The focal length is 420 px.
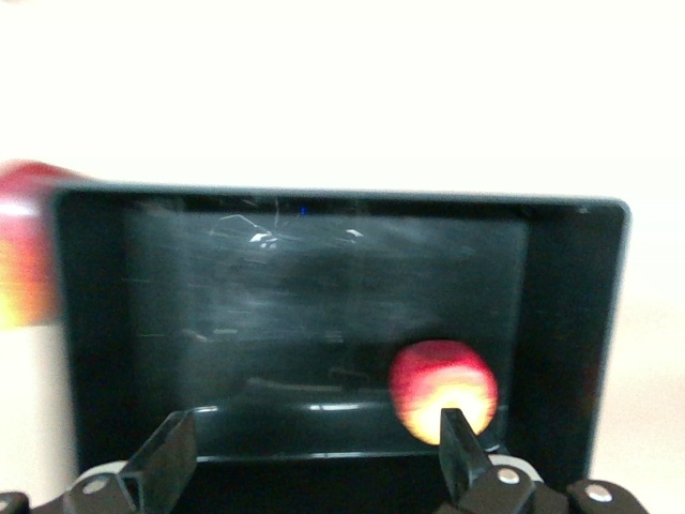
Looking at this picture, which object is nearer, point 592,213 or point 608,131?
point 592,213

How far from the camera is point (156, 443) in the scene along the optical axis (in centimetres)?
12.4

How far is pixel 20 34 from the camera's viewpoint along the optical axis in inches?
10.80

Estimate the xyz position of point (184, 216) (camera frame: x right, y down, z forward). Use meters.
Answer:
(-0.119, -0.033, 0.306)

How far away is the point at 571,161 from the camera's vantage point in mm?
323

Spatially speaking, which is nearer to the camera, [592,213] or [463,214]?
[592,213]

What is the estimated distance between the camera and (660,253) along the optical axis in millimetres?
345

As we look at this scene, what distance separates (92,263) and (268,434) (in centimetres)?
19.2

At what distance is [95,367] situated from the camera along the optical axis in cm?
27.2

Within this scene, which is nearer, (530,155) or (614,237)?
(614,237)

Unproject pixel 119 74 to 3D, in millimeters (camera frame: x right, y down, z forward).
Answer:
(-157, -129, 284)

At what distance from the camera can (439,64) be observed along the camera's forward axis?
0.987 feet

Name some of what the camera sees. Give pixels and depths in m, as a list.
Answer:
- apple [444, 390]: 0.289 m
- box floor [321, 280]: 0.325 m

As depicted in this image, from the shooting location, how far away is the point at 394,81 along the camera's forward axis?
0.301 metres

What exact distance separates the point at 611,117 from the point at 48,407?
50.0cm

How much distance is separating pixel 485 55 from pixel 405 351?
0.761 feet

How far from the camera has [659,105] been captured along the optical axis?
320 mm

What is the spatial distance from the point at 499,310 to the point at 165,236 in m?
0.271
